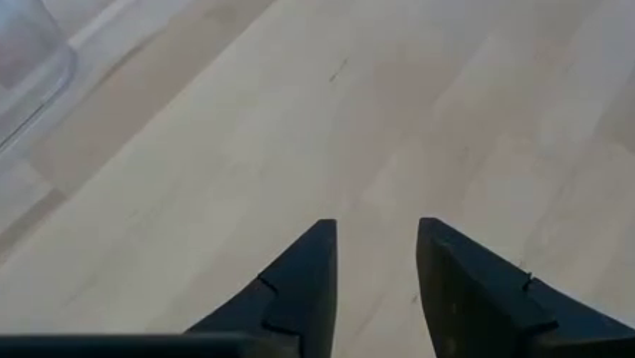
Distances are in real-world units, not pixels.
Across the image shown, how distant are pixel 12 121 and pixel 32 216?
72mm

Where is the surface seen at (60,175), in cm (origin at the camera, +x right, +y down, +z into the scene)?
(-16.3, -0.2, 29.8)

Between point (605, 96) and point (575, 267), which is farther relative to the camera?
point (605, 96)

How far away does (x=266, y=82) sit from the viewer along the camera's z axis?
1.040 feet

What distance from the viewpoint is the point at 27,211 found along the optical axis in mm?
291

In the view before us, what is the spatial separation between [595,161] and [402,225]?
0.437 ft

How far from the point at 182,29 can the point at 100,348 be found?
33.2cm

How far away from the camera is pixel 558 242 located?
273 mm

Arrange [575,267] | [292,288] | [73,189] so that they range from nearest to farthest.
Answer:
[292,288] < [575,267] < [73,189]

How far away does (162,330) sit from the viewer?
0.26 metres

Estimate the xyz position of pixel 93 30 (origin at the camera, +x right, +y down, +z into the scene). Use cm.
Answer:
(-16.2, -10.8, 33.6)

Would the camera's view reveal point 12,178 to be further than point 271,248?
Yes

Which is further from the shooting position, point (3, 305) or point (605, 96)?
point (605, 96)

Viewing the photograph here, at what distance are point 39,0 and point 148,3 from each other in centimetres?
8.2

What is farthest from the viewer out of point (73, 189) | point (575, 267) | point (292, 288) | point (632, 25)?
point (632, 25)

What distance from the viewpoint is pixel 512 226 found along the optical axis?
0.28 m

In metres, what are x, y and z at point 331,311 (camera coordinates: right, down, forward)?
(0.003, 0.027, 0.097)

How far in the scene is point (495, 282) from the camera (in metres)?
0.07

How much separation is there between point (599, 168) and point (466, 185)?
8.7 cm

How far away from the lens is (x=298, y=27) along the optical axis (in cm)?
33.2

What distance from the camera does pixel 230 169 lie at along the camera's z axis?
0.30m

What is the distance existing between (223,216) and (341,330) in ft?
0.32

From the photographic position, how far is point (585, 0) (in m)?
0.33
